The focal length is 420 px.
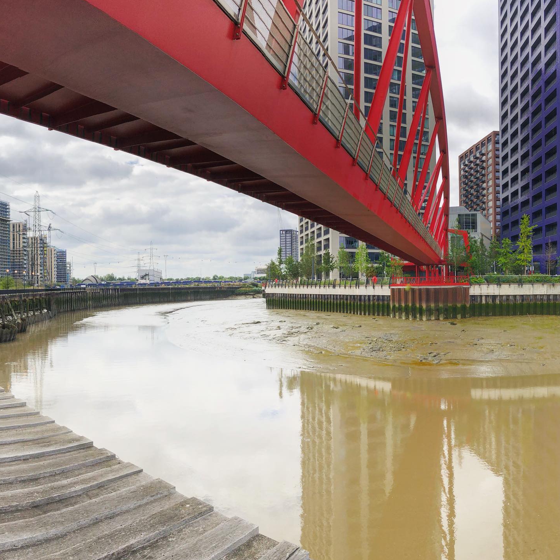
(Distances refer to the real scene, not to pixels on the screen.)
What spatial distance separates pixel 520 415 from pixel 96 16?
12424 millimetres

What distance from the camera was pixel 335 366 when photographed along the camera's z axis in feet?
60.1

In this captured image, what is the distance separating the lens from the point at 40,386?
47.1 ft

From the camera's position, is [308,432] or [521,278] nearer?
[308,432]

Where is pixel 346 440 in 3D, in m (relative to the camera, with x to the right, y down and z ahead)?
(1.47, 3.53, 9.24)

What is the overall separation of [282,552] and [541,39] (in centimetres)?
10113

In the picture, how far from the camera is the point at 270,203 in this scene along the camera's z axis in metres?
16.1

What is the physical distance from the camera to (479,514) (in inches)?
244

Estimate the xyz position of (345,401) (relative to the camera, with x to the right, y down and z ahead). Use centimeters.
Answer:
(195, 363, 1255)

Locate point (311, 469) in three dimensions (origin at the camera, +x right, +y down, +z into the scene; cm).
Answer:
(58, 348, 776)

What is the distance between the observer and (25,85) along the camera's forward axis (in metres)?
7.03

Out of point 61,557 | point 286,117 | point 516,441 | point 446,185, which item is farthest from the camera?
point 446,185

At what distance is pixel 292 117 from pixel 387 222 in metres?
9.82

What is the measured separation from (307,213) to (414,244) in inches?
439

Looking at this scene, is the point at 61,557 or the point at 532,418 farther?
the point at 532,418

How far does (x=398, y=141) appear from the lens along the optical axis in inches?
691

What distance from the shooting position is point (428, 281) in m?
40.8

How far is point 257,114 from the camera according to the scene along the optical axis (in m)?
6.72

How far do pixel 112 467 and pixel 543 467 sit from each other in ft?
24.3

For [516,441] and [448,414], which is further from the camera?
[448,414]

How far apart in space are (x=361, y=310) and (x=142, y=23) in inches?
1628

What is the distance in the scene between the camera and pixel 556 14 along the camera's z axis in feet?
235

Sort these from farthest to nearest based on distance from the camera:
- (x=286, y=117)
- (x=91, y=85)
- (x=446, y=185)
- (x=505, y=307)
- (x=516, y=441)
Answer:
(x=446, y=185), (x=505, y=307), (x=516, y=441), (x=286, y=117), (x=91, y=85)
